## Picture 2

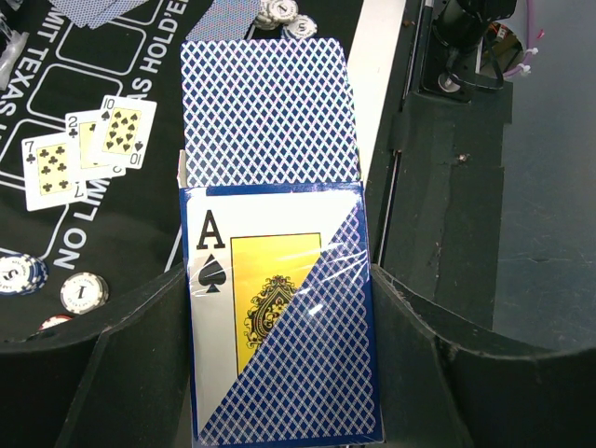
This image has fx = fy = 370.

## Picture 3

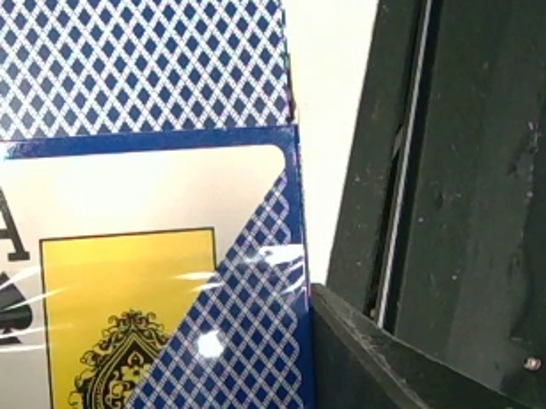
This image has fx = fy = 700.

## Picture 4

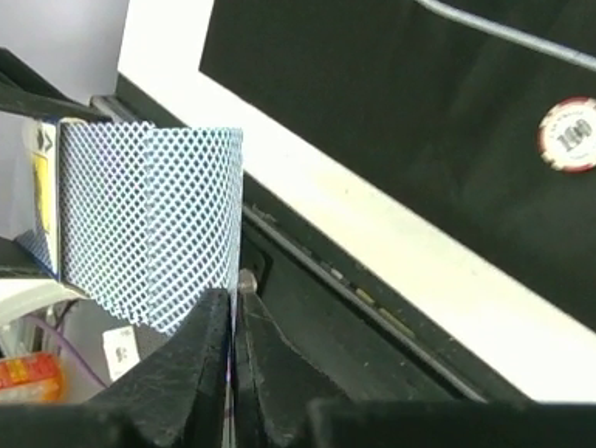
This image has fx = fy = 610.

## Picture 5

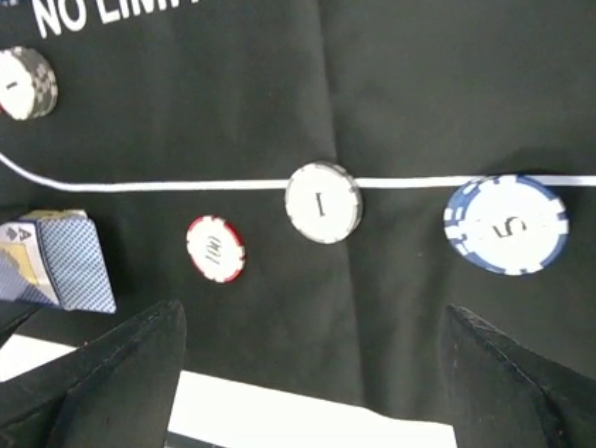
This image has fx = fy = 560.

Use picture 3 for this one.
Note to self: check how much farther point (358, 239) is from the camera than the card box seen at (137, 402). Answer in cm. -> 25.7 cm.
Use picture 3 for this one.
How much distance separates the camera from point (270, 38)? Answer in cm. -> 13.2 cm.
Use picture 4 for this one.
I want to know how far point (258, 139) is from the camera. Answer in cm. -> 55.0 cm.
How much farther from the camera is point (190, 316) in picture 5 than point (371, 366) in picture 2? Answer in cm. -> 29.3 cm.
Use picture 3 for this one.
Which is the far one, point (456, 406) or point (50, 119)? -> Point (50, 119).
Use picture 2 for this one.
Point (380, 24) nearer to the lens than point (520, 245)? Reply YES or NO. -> NO.
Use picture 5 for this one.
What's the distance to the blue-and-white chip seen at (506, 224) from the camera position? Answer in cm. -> 21.1 cm.
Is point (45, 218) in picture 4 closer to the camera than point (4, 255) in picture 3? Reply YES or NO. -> NO.
